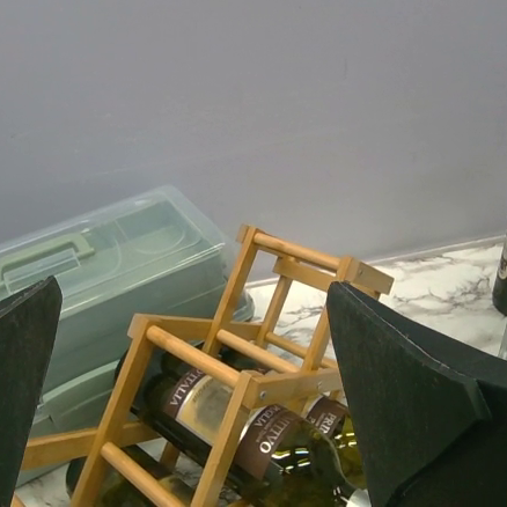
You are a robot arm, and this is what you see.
Does the wine bottle at pixel (285, 465) appear on the left or right relative to the tool tip? Use a full sentence.
Aligning the TCP with the wine bottle at pixel (285, 465) requires a shift to the right.

Tell me the sideways offset of the rack at pixel (293, 382) relative to the end effector. Use a full sentence.
Taken left-right from the claw, the rack at pixel (293, 382) is located 6.9 cm right.

Report the distance the rack at pixel (293, 382) lies ahead of the fingertips along the gripper's heading. Use a full sentence.
The axial distance from the jaws to the rack at pixel (293, 382) is 5.6 cm.

